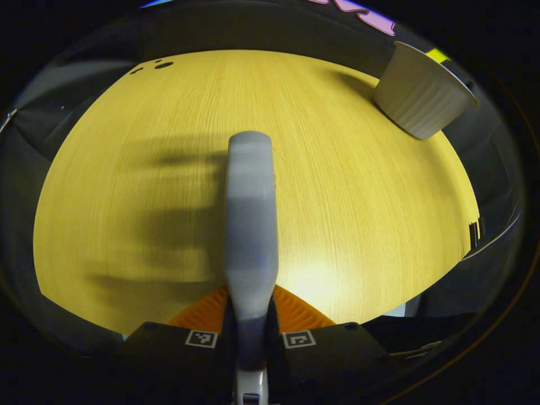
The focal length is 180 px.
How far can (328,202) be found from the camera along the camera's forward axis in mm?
177

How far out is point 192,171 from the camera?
16.1 cm

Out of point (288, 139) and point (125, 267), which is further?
point (288, 139)

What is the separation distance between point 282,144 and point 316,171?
4.9 cm

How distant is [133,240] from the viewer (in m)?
0.131

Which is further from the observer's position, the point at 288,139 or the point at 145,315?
the point at 288,139

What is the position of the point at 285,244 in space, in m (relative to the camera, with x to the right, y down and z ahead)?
(0.014, 0.043, 0.157)

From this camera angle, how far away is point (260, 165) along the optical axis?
12.1 cm

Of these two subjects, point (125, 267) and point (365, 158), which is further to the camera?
point (365, 158)

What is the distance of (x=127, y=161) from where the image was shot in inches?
5.90

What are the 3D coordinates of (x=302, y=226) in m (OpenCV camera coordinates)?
(0.031, 0.026, 0.165)

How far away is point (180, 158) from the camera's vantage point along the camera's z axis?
0.532 feet

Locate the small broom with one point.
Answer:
(250,220)

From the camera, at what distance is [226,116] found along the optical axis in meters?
0.188

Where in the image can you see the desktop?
[341, 186]

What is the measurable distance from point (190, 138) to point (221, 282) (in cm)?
16.9

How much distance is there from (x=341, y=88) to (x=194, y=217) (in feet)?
1.159

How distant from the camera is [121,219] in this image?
0.134m

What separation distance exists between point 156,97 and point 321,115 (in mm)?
245
